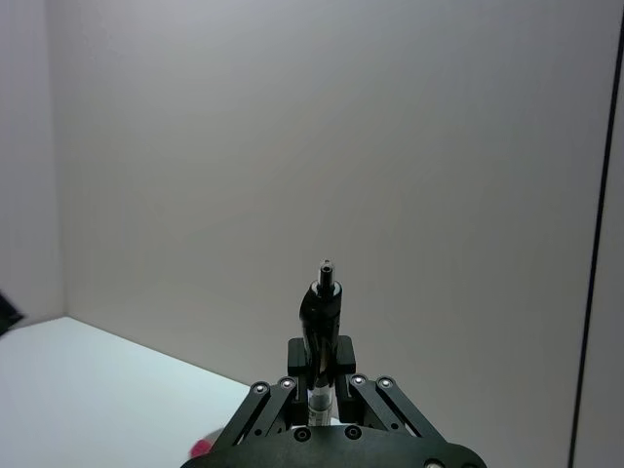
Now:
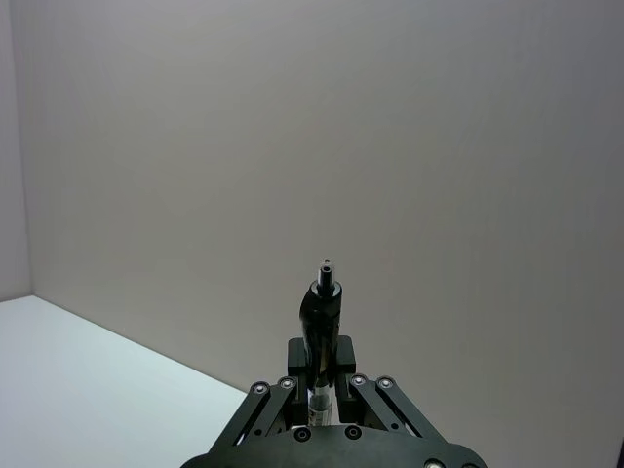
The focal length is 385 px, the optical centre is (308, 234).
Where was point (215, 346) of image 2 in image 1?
[231, 350]
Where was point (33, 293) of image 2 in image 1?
[67, 315]
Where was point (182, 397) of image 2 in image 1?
[203, 394]
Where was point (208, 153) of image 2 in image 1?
[219, 182]
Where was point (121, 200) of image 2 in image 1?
[145, 226]
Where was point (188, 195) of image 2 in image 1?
[204, 218]
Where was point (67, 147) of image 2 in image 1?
[97, 182]
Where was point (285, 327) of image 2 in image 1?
[290, 327]
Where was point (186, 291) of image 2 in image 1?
[204, 302]
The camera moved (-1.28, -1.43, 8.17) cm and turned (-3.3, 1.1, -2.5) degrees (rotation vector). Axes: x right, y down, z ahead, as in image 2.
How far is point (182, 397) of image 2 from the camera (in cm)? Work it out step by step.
Same point in image 1: (203, 394)
Lens distortion: small
With the camera's turn undone = (203, 394) rotated by (3.3, -1.1, 2.5) degrees = (191, 365)
Disparity in y = 365 − 397 = -32 px
Pixels from centre = 365 − 234 = 131 px
Depth = (focal length × move down − pixels from centre × move ahead) / disparity = (385 × (-1.43) − 131 × 8.17) / (-32) = (-550.55 − 1070.27) / (-32) = -1620.82 / (-32) = 50.7 cm
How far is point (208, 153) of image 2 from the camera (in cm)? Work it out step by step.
Same point in image 1: (219, 182)
Lens distortion: small
With the camera's turn undone = (219, 182) rotated by (3.3, -1.1, 2.5) degrees = (213, 155)
Disparity in x = 213 − 208 = 5 px, too small to triangulate
Estimated depth ≈ 48.5 cm
